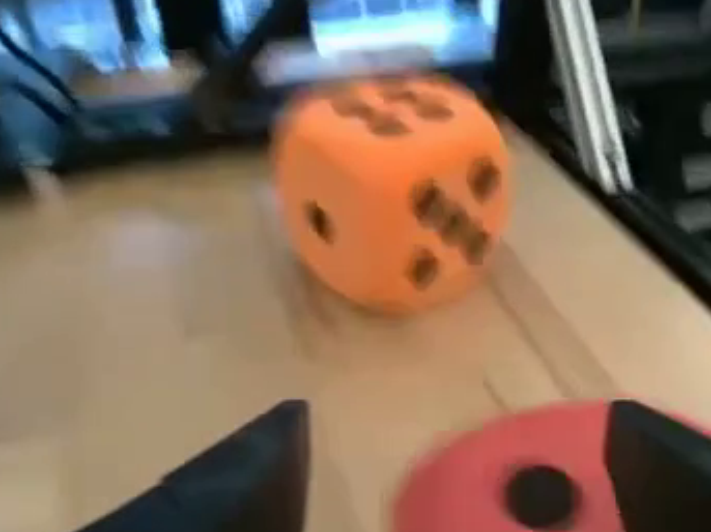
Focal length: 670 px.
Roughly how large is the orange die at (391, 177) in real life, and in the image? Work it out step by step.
Physical span ≈ 10.5 cm
Edge pixels: (381, 77), (406, 312)
Span in pixels = √((406 − 381)² + (312 − 77)²) = 236 px
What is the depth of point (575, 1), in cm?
39.7
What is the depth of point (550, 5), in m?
0.403
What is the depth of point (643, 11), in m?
0.552
